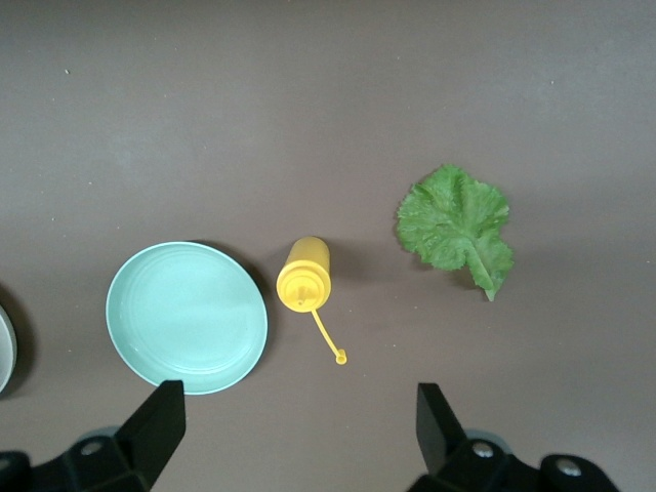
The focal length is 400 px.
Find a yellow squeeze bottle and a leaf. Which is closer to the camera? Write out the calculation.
Yellow squeeze bottle: pixel (303, 277), depth ≈ 33.4 cm
Leaf: pixel (452, 215), depth ≈ 45.8 cm
Depths: 33.4 < 45.8
Closer to the camera: yellow squeeze bottle
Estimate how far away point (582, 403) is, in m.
0.51
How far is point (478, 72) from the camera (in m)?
0.43
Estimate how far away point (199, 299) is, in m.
0.49
